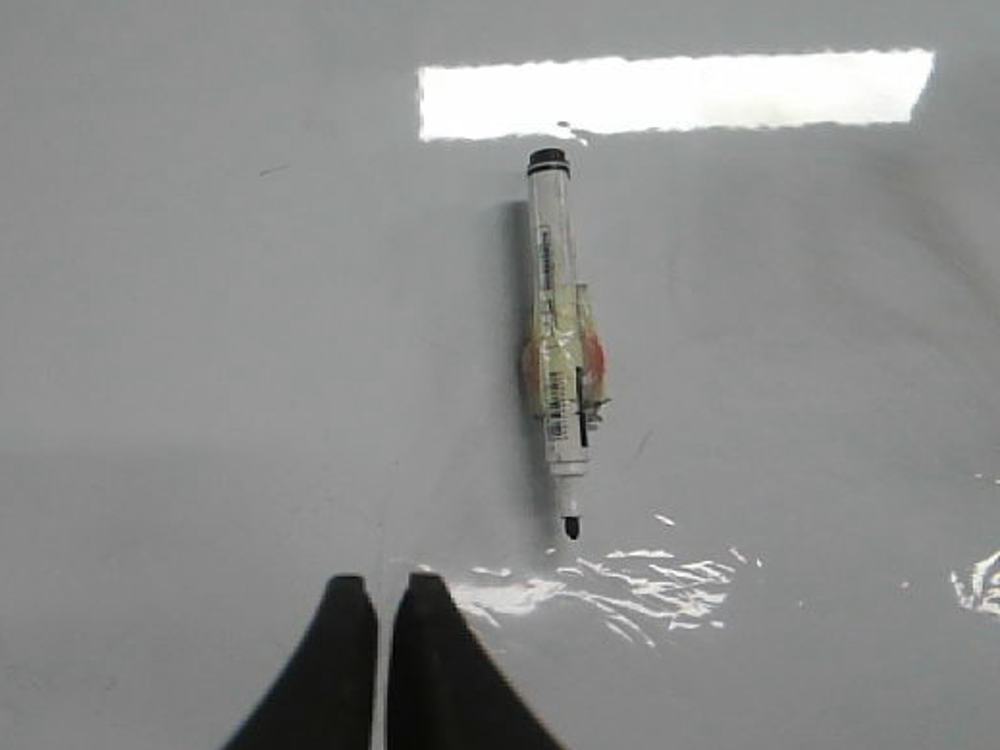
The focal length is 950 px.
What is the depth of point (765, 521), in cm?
34.5
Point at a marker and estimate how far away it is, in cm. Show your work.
Pixel: (565, 363)
Opposite edges: (553, 148), (571, 536)
Size in the image = sqrt((571 - 553)^2 + (536 - 148)^2) = 388 px
True size ≈ 13.5 cm
Distance from the camera = focal length * true size / size in the image = 950 * 13.5 / 388 = 33.1 cm
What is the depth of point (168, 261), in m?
0.353
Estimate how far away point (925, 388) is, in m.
0.355
